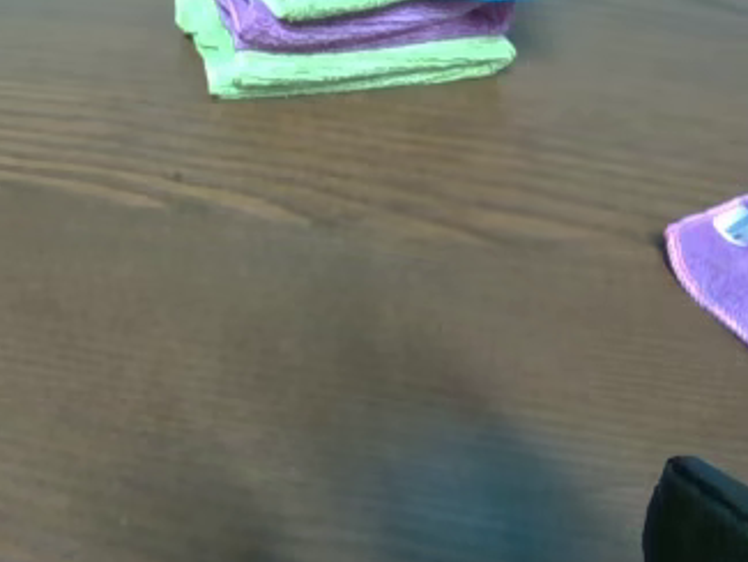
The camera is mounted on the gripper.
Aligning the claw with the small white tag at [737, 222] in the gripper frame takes 18cm to the right and 6cm down.
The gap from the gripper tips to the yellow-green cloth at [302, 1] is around 27cm.
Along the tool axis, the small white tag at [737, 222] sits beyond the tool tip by 21cm.
